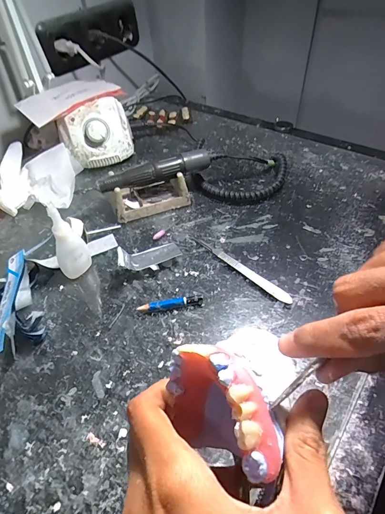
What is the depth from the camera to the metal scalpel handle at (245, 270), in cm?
34.8
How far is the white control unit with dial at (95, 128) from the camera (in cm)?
50.3
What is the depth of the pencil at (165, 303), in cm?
31.5
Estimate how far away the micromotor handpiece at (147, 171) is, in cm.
41.3
